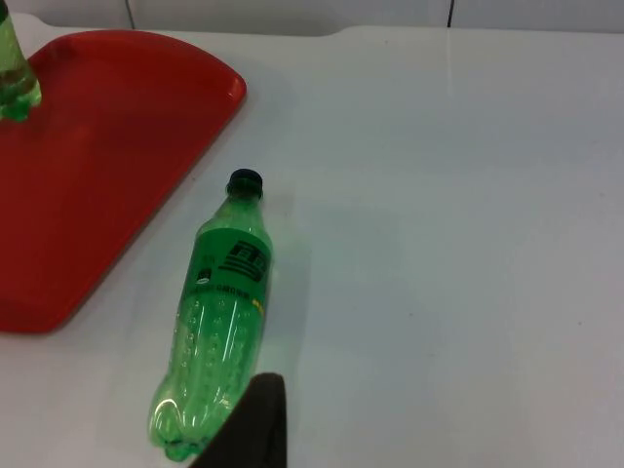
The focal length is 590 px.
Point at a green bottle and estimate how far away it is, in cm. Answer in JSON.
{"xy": [219, 319], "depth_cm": 39.5}
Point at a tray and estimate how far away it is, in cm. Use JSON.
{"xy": [137, 102], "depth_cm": 63.7}
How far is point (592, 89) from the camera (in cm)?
63.7
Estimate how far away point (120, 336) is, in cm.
45.5
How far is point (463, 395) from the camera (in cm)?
41.7
